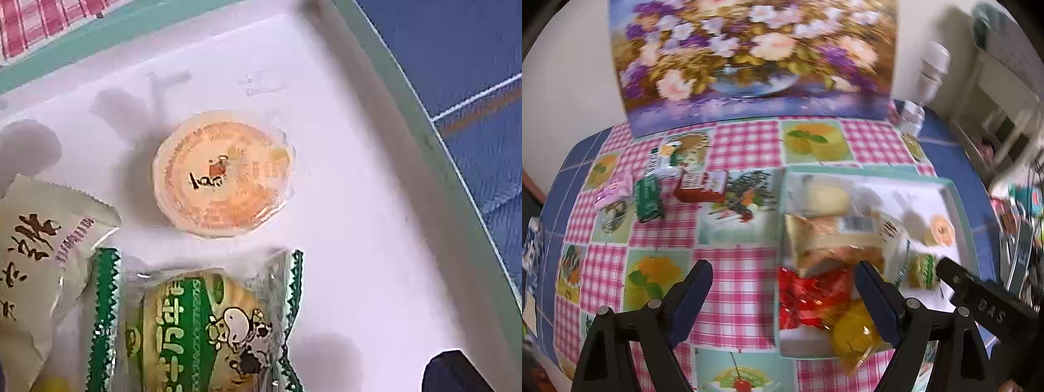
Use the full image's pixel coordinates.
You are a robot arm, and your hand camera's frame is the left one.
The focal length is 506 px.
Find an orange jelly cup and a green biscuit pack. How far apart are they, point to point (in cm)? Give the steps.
Orange jelly cup: at (225, 171), depth ~ 17.5 cm
Green biscuit pack: at (196, 340), depth ~ 17.1 cm
Gap in the image plane ~ 5.9 cm
Depth gap = 17.5 - 17.1 = 0.4 cm
Distance = sqrt(gap in the image plane**2 + depth gap**2) = sqrt(5.9**2 + 0.4**2) = 5.9 cm
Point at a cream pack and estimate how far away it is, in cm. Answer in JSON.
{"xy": [28, 274], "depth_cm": 19.5}
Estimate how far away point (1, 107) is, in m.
0.25
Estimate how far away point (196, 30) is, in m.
0.24
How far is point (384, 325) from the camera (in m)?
0.18
